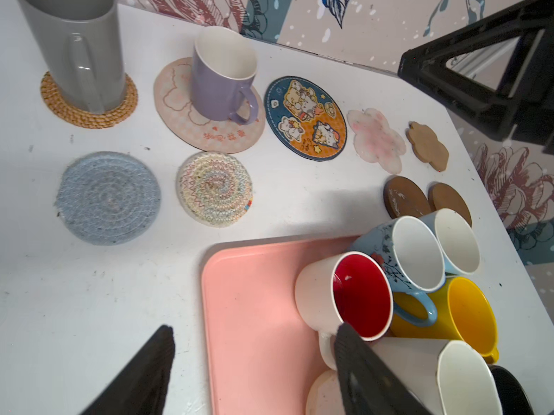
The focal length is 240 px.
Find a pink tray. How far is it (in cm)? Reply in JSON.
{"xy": [265, 361], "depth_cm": 27.3}
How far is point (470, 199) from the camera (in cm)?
55.5
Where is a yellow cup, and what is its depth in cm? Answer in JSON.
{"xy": [466, 321], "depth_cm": 29.9}
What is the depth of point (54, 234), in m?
0.25
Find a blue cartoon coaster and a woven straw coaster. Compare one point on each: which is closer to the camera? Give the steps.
Blue cartoon coaster: pixel (304, 116), depth ≈ 45.1 cm
Woven straw coaster: pixel (77, 116), depth ≈ 29.5 cm
Compare the depths: 29.5 < 45.1
Closer: woven straw coaster
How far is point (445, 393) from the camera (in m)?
0.26
